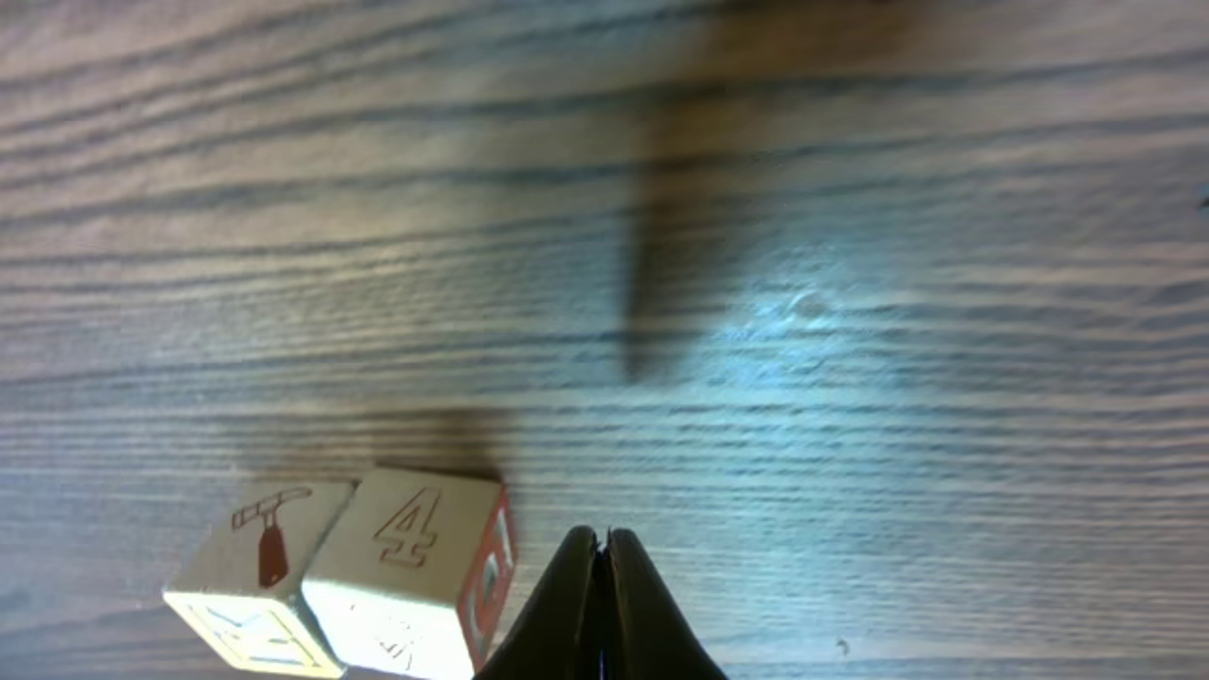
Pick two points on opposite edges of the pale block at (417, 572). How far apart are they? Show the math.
True size: about 3.9 cm
Endpoints: (317, 555), (507, 589)
Apparent size = sqrt((507 - 317)^2 + (589 - 555)^2) = 193 px
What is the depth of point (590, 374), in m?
0.108
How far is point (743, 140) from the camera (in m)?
0.080
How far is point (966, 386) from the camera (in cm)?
9.5
